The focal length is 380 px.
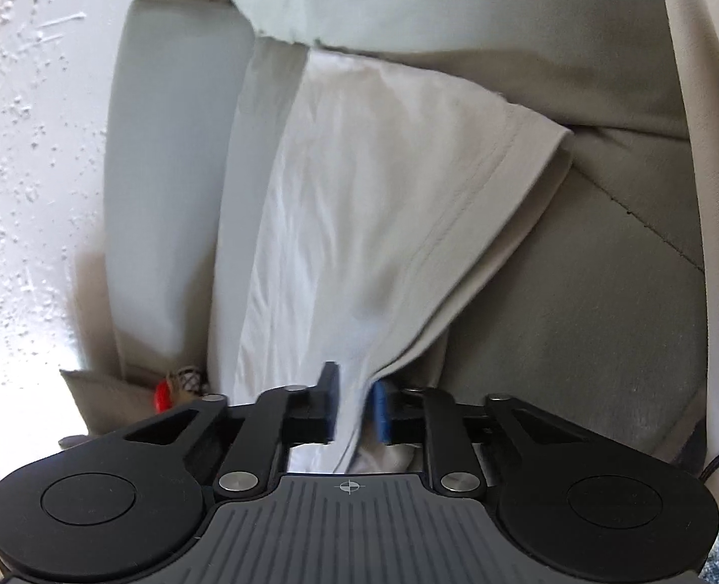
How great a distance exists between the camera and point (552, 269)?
0.338 ft

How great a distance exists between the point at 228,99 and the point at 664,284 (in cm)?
56.9

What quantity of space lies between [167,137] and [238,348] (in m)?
0.364

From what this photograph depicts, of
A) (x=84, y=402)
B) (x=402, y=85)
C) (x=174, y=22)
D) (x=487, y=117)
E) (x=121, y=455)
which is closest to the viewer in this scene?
(x=121, y=455)

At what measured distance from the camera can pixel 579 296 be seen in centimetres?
9.5

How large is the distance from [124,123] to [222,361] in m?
0.428

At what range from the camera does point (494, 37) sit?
0.109m

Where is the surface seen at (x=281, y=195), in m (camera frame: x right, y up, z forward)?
(-0.062, 0.076, 0.285)

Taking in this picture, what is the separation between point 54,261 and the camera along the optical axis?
0.692 meters

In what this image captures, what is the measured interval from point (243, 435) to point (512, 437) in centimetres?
5.7

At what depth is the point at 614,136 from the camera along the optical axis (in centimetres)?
8.3

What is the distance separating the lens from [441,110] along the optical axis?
124 mm

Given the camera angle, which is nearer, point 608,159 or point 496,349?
point 608,159

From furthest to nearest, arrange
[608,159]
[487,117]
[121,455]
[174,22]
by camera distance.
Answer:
1. [174,22]
2. [487,117]
3. [608,159]
4. [121,455]

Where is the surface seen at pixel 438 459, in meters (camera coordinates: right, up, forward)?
(0.015, -0.032, 0.066)

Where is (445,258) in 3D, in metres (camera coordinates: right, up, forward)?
(0.027, 0.010, 0.115)

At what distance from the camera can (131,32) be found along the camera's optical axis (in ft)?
1.282

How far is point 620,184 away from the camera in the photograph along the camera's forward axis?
8.3cm

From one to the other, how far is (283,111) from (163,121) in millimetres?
329

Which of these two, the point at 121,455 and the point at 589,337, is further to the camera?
the point at 589,337

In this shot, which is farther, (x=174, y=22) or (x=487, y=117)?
(x=174, y=22)

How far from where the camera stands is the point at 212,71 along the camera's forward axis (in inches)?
17.72

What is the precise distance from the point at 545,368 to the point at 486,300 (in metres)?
0.030
